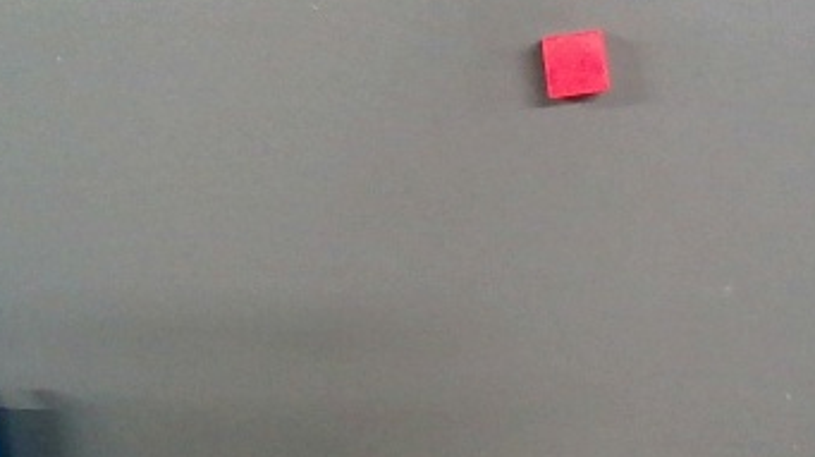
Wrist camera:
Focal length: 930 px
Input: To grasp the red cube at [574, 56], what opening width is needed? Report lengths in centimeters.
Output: 3.5 centimeters
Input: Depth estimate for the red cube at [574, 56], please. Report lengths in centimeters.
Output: 54.4 centimeters
